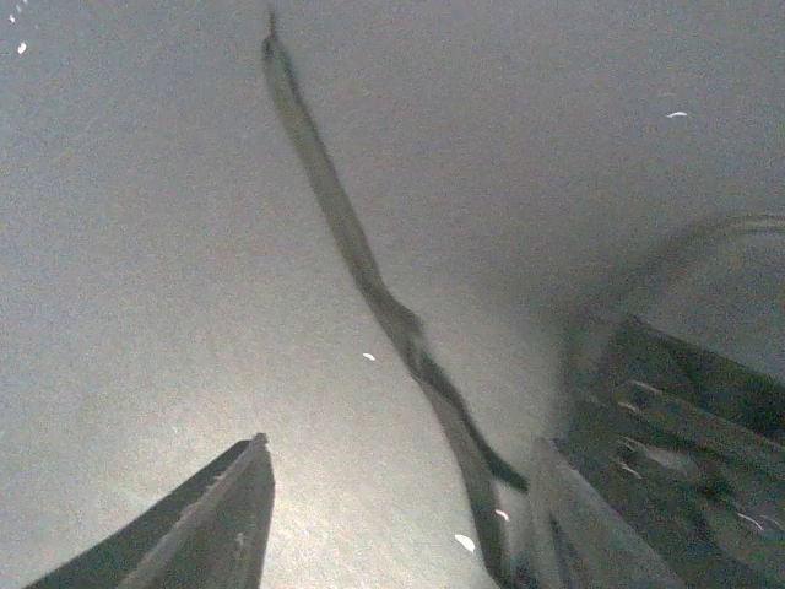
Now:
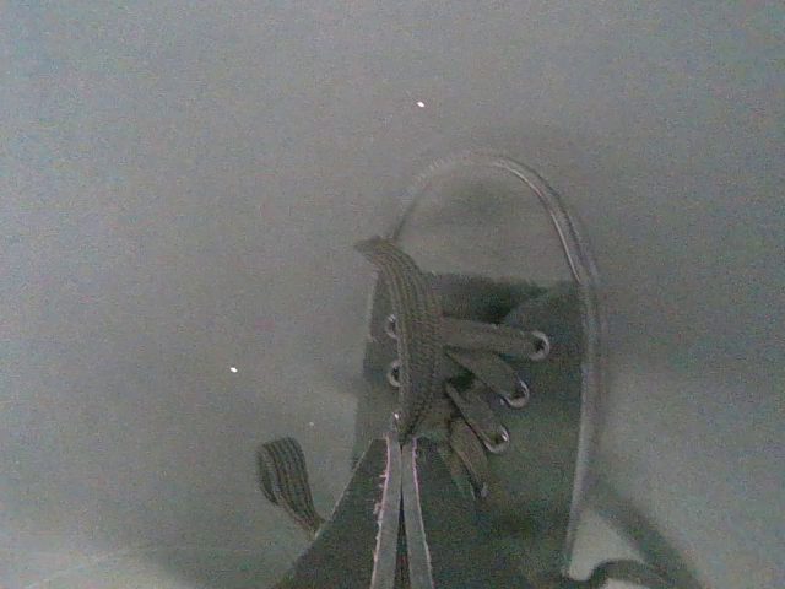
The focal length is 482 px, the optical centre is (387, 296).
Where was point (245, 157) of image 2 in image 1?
[438, 110]
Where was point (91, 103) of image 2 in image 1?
out of view
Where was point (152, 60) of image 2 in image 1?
out of view
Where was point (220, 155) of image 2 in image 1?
[406, 96]
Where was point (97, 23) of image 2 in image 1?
out of view
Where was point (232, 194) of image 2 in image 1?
[411, 150]
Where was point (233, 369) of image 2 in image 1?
[368, 357]
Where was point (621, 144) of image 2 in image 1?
out of view
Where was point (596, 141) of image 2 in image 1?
out of view
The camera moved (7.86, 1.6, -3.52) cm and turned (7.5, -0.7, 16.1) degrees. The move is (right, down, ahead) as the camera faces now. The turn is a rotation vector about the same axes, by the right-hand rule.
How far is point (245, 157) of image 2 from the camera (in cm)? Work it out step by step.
In image 1: (438, 110)
Lens distortion: small
Corrected for the turn = (438, 110) rotated by (-7.5, 0.7, -16.1) degrees = (399, 171)
Disparity in x = 399 - 245 = 154 px
Pixels from centre = 399 - 387 = 12 px
Depth = (focal length × move right - pixels from centre × move ahead) / disparity = (482 × 7.86 - 12 × (-3.52)) / 154 = (3788.52 - (-42.24)) / 154 = 3830.76 / 154 = 24.9 cm
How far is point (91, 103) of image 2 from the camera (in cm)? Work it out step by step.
In image 1: out of view, so can't triangulate
Depth ≈ 28.4 cm
